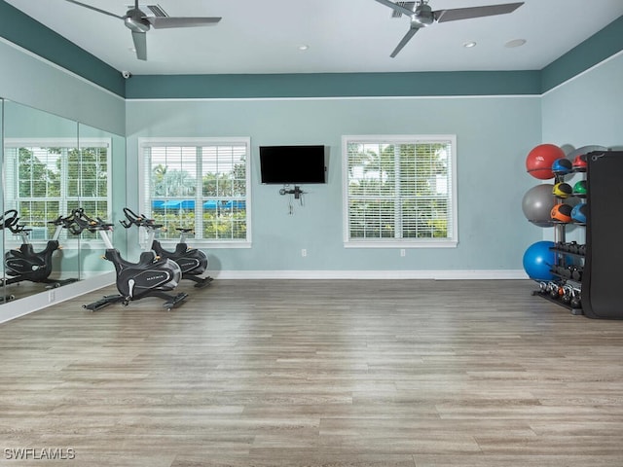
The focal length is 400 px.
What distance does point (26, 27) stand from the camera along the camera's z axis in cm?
463

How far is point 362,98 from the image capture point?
21.8 feet

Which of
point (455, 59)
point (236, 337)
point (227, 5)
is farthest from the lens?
point (455, 59)

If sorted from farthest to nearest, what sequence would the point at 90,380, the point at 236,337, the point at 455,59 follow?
the point at 455,59 → the point at 236,337 → the point at 90,380

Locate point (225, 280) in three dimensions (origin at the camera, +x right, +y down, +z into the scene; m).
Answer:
(-1.44, 0.79, 6.62)

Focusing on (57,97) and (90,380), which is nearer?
(90,380)

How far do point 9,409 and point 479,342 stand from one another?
11.2 ft

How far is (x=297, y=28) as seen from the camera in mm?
4969

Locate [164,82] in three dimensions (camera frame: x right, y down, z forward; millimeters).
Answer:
(-2489, -2572, 6711)

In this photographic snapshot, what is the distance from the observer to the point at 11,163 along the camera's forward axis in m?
4.26

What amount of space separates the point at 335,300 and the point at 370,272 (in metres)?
1.68

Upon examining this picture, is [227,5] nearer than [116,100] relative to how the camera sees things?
Yes

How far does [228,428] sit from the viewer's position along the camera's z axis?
2.08 meters

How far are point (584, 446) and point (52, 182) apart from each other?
18.8 ft

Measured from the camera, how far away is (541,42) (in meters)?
5.44

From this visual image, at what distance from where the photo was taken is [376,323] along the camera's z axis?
4090 mm

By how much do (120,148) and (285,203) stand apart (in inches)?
115

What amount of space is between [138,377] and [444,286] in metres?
4.62

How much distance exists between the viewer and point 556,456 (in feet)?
5.93

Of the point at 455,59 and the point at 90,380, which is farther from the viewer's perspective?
the point at 455,59

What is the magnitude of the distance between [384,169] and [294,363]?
4459 mm

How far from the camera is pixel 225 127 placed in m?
6.71

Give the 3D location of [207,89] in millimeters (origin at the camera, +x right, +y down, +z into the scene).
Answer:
(-1756, -2432, 6691)
